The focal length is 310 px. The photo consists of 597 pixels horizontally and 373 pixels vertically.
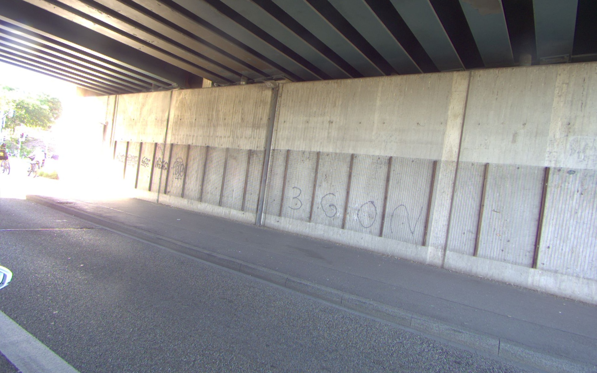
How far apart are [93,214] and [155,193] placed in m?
4.29

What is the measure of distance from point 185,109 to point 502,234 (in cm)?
1128

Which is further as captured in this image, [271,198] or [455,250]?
[271,198]

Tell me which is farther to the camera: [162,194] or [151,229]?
[162,194]

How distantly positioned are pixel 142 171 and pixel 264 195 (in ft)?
22.3

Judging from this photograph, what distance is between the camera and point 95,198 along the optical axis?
476 inches

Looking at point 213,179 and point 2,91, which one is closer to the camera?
point 213,179

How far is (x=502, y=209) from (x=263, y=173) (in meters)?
6.46

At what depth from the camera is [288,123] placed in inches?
378

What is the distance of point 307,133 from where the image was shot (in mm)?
9193

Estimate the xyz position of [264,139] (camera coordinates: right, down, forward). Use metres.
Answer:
(-1.17, -1.75, 10.04)

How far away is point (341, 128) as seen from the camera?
341 inches

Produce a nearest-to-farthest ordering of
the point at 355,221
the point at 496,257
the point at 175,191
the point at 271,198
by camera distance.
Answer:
the point at 496,257 < the point at 355,221 < the point at 271,198 < the point at 175,191

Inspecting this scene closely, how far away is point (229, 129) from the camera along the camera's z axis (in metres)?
10.9

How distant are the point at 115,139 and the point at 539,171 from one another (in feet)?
53.7

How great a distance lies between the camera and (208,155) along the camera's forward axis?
11.4 metres

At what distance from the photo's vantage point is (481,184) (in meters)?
6.81

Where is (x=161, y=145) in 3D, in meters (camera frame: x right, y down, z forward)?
(-5.82, -1.97, 12.90)

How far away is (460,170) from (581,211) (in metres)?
2.25

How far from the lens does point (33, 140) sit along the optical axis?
55558 millimetres

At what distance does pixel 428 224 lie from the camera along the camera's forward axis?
24.0ft

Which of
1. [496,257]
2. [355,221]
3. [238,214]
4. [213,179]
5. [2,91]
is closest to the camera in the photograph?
[496,257]

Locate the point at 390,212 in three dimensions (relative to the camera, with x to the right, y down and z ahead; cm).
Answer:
(231, 43, 781)
